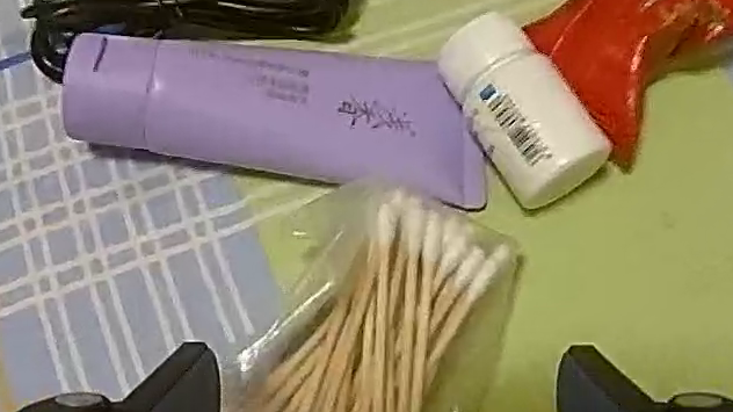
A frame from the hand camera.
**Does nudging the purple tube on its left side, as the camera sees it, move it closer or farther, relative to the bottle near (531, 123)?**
closer

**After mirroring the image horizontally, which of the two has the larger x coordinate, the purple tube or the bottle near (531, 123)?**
the purple tube

